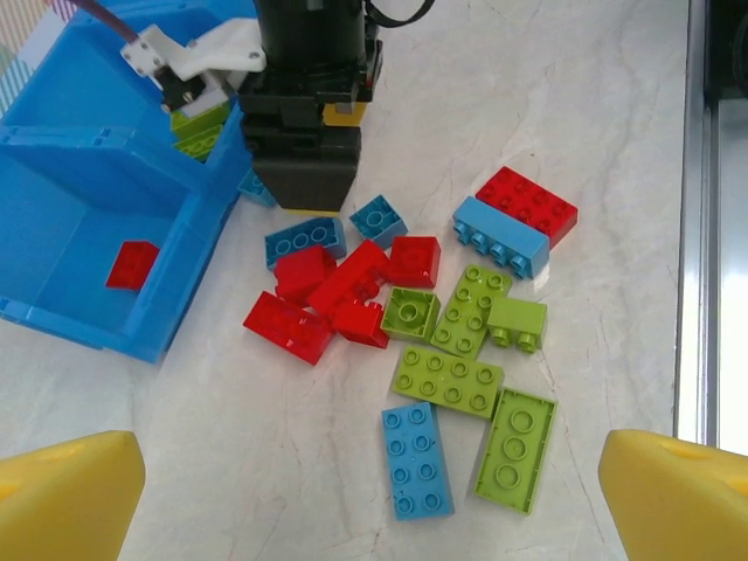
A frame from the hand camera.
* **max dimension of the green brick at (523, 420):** 0.064 m
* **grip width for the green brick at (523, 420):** 0.031 m
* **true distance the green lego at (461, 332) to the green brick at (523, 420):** 0.066 m
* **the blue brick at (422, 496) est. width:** 0.034 m
